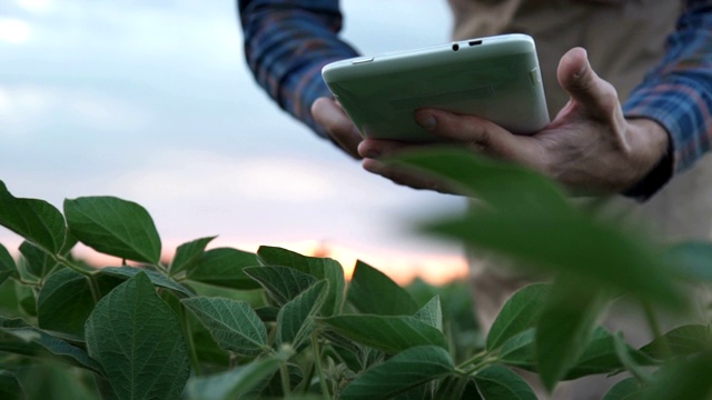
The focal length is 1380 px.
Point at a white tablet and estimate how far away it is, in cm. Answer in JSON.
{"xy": [442, 87], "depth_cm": 88.0}
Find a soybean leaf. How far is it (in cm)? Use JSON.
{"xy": [571, 250], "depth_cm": 44.2}
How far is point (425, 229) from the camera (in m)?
0.44
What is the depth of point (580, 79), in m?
0.99
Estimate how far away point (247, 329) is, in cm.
56.9
